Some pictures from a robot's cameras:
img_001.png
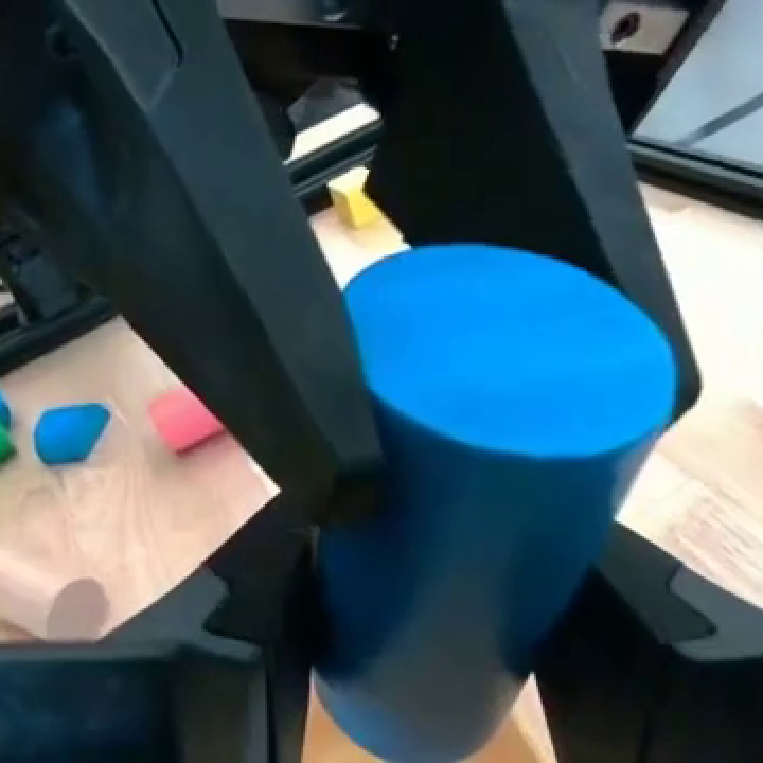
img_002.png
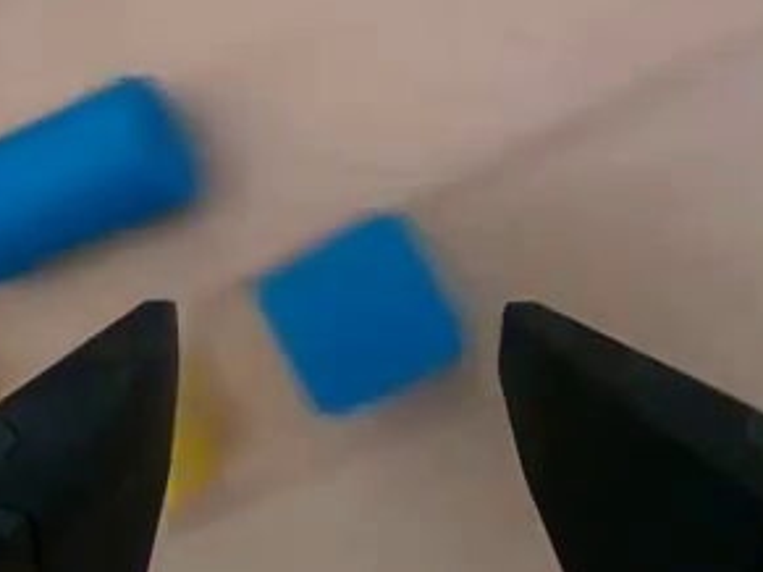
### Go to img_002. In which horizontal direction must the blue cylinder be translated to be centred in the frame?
right

